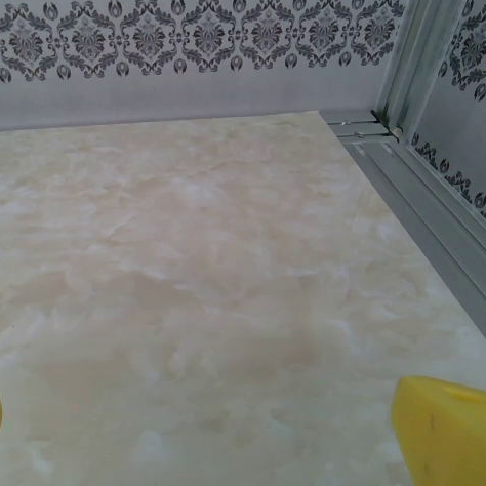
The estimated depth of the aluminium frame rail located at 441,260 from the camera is 27.1 centimeters.
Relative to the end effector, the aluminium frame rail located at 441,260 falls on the right.
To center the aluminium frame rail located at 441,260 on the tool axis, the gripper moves 16.7 centimeters to the right and 5.5 centimeters down.
